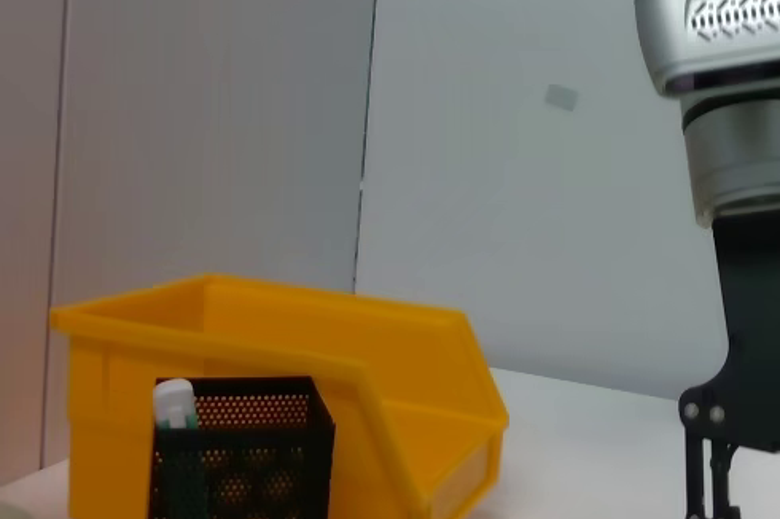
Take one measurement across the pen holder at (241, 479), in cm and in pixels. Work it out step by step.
Real size ≈ 7.1 cm
Opposite edges: (152, 459), (331, 459)
Size in pixels = 331 − 152 = 179 px
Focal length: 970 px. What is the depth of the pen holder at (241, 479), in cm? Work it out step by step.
Distance from the camera = focal length × real size / size in pixels = 970 × 7.1 / 179 = 38.5 cm
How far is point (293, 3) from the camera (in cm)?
83.5
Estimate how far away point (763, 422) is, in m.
0.39
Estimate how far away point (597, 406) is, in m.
0.83
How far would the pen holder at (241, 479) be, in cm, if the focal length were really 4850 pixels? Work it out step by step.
Distance from the camera = focal length × real size / size in pixels = 4850 × 7.1 / 179 = 192.4 cm
